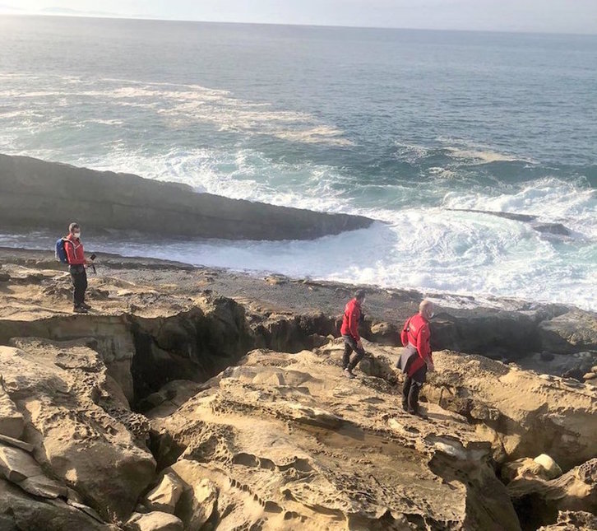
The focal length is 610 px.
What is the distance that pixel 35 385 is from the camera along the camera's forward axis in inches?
240

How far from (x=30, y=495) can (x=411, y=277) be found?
49.9 ft

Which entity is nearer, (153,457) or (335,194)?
(153,457)

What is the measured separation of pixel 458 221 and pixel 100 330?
16.9 meters

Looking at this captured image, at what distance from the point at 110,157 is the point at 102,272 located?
51.2 ft

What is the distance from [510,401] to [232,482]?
428 centimetres

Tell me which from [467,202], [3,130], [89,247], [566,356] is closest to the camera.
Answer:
[566,356]

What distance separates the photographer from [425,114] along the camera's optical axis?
44406 millimetres

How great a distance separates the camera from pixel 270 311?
1316 centimetres

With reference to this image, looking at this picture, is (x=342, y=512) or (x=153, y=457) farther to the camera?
(x=153, y=457)

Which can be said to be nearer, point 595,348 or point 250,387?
point 250,387

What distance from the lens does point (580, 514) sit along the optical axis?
18.4 feet

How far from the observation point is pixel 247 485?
5.34 metres

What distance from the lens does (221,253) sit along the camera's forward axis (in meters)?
19.5

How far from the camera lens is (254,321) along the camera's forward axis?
12.1 meters

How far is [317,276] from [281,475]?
523 inches

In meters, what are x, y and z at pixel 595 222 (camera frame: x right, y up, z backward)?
(11.60, 1.67, -23.70)

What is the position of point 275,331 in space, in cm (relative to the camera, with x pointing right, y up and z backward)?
(-45, -128, -1179)

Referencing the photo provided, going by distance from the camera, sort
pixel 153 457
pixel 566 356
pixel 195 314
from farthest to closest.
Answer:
1. pixel 566 356
2. pixel 195 314
3. pixel 153 457

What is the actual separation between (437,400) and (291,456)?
346cm

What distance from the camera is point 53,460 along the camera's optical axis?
5.16 meters

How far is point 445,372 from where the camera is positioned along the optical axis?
344 inches

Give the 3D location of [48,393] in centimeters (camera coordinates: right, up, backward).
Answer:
(-251, -129, -610)
